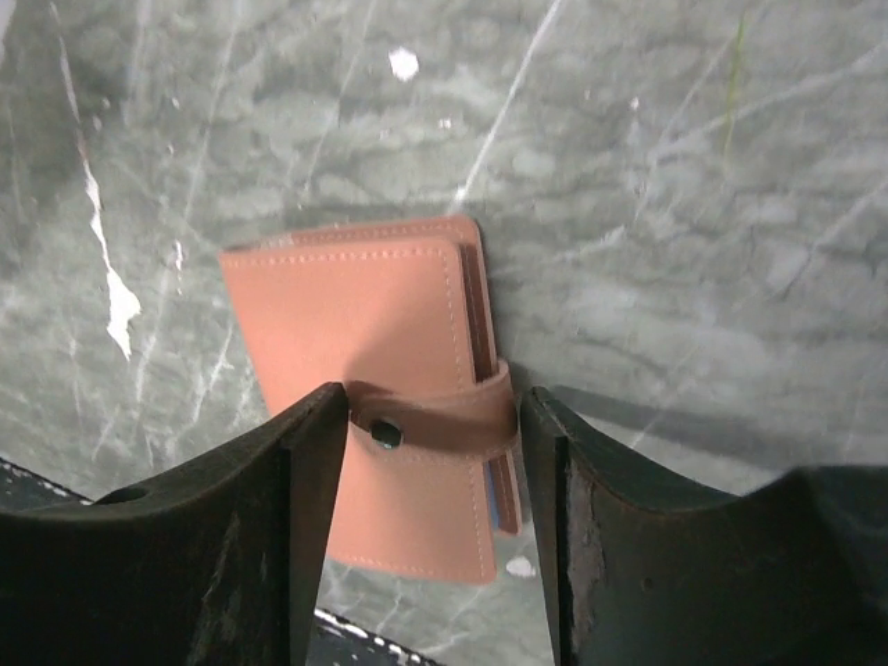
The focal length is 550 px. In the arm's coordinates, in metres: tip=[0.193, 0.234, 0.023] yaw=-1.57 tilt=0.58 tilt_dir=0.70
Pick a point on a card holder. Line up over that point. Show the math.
Card holder: at (378, 308)
Where the gripper would land: (443, 390)
Offset right in the picture: about -0.014 m
Offset up in the picture: about 0.025 m
Picture right, in the arm's axes = (cos(yaw), sin(yaw)) = (cos(-1.57), sin(-1.57)) = (0.001, -1.000)
Picture up, in the arm's axes = (-sin(yaw), cos(yaw)) = (1.000, 0.001)
Move = offset right * picture right + offset up * picture up = -0.014 * (0.001, -1.000) + 0.025 * (1.000, 0.001) = (0.025, 0.014) m
Goal = tip + move = (0.193, 0.234) + (0.025, 0.014) = (0.218, 0.248) m
Distance to move = sqrt(0.025^2 + 0.014^2) = 0.029 m
Lined up already (within 0.02 m)? 0.029 >= 0.02, so no
